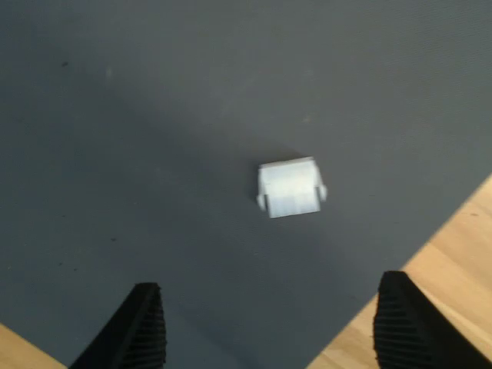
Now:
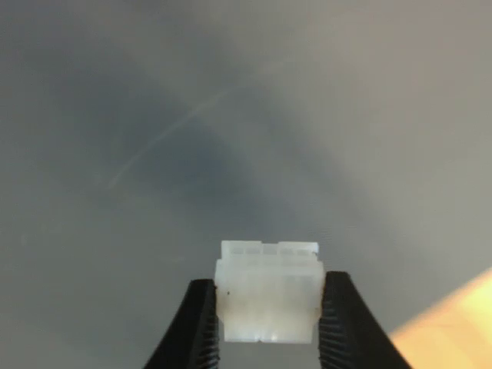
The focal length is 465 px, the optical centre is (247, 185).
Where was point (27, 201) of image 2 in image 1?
[157, 139]
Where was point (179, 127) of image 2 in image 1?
[255, 74]
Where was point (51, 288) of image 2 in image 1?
[171, 208]
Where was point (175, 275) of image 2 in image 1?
[258, 190]
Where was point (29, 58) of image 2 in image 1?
[162, 37]
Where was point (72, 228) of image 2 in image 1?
[186, 158]
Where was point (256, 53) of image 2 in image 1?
[301, 17]
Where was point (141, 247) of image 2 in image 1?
[232, 169]
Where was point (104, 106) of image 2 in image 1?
[207, 64]
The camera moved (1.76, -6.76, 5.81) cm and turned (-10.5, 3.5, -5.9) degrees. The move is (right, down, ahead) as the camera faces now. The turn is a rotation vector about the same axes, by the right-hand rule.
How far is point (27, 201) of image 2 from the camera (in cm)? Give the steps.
Match in image 1: (157, 139)
Lens distortion: small
Without the rotation = (157, 139) rotated by (10.5, -3.5, 5.9) degrees = (133, 38)
Shift in y = 38 - 201 = -163 px
Pixels from centre = 38 - 185 = -147 px
Depth = (focal length * move down - pixels from centre * move ahead) / shift = (465 * (-6.76) - (-147) * 5.81) / (-163) = (-3143.4 - (-854.07)) / (-163) = -2289.33 / (-163) = 14.0 cm
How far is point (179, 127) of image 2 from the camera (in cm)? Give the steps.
Match in image 1: (255, 74)
Lens distortion: small
Without the rotation = (255, 74) rotated by (10.5, -3.5, 5.9) degrees = (243, -21)
Shift in y = -21 - 127 = -148 px
Pixels from centre = -21 - 185 = -206 px
Depth = (focal length * move down - pixels from centre * move ahead) / shift = (465 * (-6.76) - (-206) * 5.81) / (-148) = (-3143.4 - (-1196.86)) / (-148) = -1946.54 / (-148) = 13.2 cm
